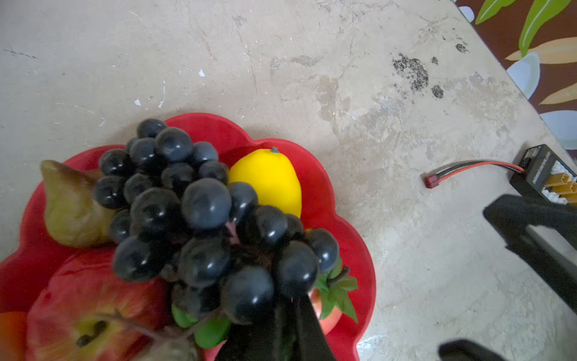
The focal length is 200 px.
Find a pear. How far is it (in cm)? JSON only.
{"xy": [77, 220], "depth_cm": 11.7}
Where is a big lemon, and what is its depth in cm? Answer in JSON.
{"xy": [265, 169], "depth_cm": 14.1}
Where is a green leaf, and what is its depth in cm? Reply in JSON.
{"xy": [487, 13], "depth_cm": 35.9}
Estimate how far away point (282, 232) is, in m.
0.083
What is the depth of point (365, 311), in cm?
15.1
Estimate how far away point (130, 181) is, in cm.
10.6
